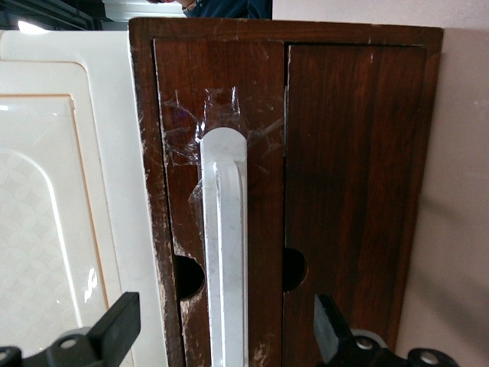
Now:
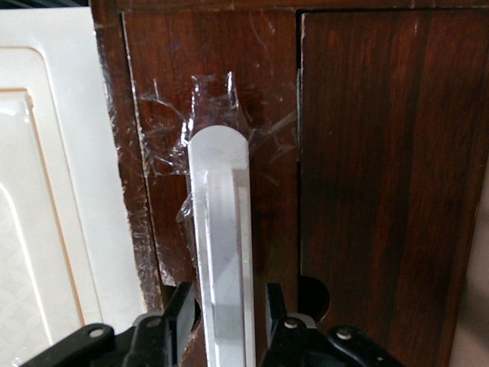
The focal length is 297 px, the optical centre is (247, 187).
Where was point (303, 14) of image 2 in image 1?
[290, 46]
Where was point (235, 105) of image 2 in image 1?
[237, 112]
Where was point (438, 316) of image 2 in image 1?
[391, 281]
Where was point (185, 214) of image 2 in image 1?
[195, 197]
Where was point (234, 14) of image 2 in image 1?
[239, 43]
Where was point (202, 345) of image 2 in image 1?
[205, 305]
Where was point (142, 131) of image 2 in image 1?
[164, 130]
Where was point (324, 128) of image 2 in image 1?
[304, 131]
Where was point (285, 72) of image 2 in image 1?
[275, 88]
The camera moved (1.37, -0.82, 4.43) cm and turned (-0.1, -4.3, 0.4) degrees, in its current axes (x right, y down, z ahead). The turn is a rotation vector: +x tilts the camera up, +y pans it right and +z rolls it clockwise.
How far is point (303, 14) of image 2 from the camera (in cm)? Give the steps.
In image 1: (290, 46)
Lens distortion: small
Corrected for the turn = (290, 46) rotated by (0.1, 4.3, -0.4) degrees = (312, 43)
Parallax in y = 43 - 14 = 29 px
Pixels from centre = 43 - 187 = -144 px
Depth = (focal length * move down - pixels from centre * move ahead) / parallax = (297 * (-0.82) - (-144) * 4.43) / 29 = (-243.54 - (-637.92)) / 29 = 394.38 / 29 = 13.6 cm
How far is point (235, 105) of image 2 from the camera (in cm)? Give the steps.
In image 1: (237, 112)
Lens distortion: small
Corrected for the turn = (237, 112) rotated by (0.1, 4.3, -0.4) degrees = (259, 111)
Parallax in x = 259 - 235 = 24 px
Pixels from centre = 259 - 247 = 12 px
Depth = (focal length * move right - pixels from centre * move ahead) / parallax = (297 * 1.37 - 12 * 4.43) / 24 = (406.89 - 53.16) / 24 = 353.73 / 24 = 14.7 cm
